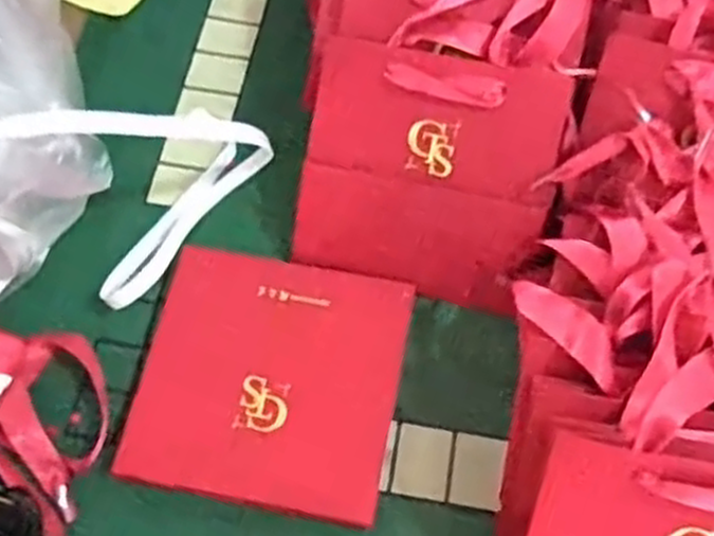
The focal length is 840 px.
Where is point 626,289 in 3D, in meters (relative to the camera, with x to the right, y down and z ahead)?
(0.131, 0.011, 0.411)

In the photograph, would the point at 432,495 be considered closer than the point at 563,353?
No

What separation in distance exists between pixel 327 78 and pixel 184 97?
0.13 m

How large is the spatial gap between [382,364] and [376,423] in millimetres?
35

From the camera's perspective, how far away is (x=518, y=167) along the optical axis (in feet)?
1.56

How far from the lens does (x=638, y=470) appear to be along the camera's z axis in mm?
363

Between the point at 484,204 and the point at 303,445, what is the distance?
0.555 ft

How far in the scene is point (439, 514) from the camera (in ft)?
1.47

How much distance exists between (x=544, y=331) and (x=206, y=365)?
0.609 ft

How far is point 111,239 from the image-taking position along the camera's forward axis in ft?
1.73

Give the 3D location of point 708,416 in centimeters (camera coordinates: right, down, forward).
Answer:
(16.0, 6.8, 38.5)

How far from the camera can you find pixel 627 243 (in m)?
0.42

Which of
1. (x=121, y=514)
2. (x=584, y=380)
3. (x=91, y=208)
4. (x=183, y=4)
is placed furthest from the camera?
(x=183, y=4)

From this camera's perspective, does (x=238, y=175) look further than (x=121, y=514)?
Yes

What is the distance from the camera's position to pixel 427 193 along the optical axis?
0.49 metres

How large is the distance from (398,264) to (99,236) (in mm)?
188

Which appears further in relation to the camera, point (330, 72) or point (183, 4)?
point (183, 4)

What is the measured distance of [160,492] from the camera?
449 millimetres

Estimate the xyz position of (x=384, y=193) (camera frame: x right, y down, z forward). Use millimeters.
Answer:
(16, -43, 490)

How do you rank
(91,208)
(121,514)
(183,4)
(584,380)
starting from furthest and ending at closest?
(183,4) → (91,208) → (121,514) → (584,380)

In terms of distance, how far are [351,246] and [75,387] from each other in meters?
0.18

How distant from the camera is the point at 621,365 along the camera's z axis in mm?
393

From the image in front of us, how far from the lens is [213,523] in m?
0.45
